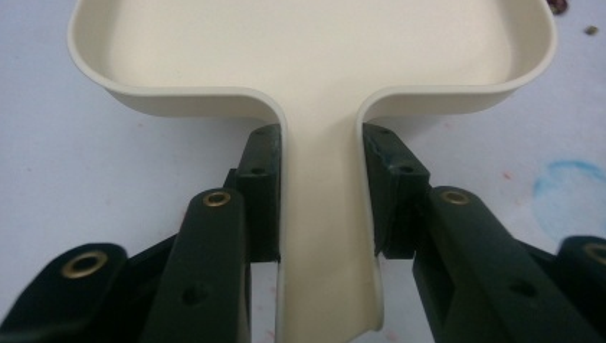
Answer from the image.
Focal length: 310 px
Input: which is nearer, pixel 393,329 or pixel 575,100
Reply in plain English.
Output: Pixel 393,329 is the nearer one.
Input: Which of these is closer to the viewer: pixel 29,224 or pixel 350,36? Reply in plain English.
Output: The closer one is pixel 350,36.
Input: Judging from the image, how far is pixel 393,329 from pixel 575,100? Reply in plain English.
Output: Just about 6.6 in.
Input: Depth of pixel 353,64 from the viewer? Reply in plain English.
Output: Maybe 4.7 in.
